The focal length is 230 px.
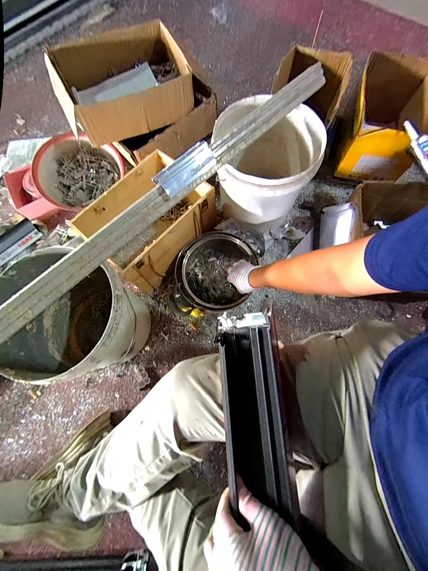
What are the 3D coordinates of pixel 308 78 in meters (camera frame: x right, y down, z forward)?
(0.254, -0.554, 0.604)

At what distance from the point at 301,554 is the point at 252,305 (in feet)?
1.916

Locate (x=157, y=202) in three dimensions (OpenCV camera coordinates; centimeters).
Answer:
(-12.9, -18.8, 51.1)

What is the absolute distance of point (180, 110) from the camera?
76.2 centimetres

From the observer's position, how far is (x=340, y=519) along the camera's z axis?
1.015ft

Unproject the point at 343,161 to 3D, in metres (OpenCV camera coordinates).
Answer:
(0.477, -0.457, 0.831)

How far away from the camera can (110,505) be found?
0.479 m

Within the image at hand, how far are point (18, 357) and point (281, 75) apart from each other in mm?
1291

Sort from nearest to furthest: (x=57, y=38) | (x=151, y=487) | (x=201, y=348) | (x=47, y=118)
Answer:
(x=151, y=487) → (x=201, y=348) → (x=47, y=118) → (x=57, y=38)

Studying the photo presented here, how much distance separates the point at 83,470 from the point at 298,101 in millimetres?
1068

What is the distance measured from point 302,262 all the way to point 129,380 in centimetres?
64.2

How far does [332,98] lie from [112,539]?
1659 mm

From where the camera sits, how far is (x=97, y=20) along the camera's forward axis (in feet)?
4.249

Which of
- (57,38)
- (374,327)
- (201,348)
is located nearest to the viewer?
(374,327)

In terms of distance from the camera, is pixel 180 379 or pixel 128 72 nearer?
pixel 180 379

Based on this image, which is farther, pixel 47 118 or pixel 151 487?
pixel 47 118

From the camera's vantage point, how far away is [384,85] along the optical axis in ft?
2.767

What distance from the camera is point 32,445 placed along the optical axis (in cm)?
69.0

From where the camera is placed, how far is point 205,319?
77.6 centimetres

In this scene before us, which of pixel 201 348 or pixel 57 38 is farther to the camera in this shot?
pixel 57 38

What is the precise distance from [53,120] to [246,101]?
1.056 meters

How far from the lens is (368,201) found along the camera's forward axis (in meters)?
0.749

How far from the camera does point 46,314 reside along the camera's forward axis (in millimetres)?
650
